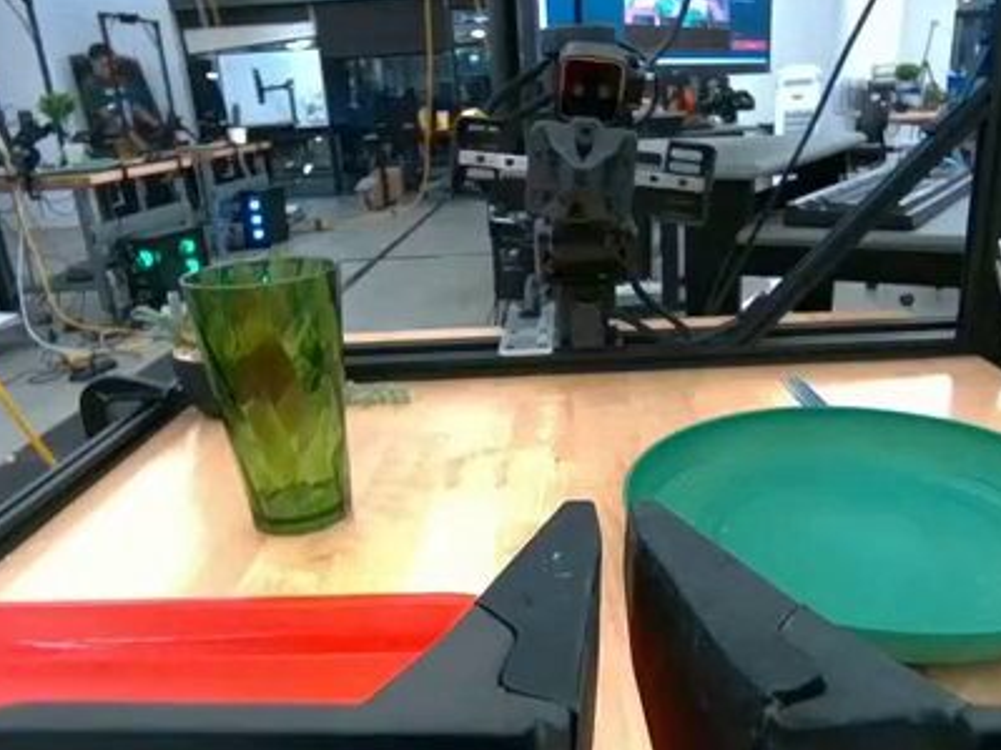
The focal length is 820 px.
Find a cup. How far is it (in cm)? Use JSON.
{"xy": [264, 302], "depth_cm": 44.6}
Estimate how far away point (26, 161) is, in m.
4.206
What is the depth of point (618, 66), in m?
0.560
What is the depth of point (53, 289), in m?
4.405
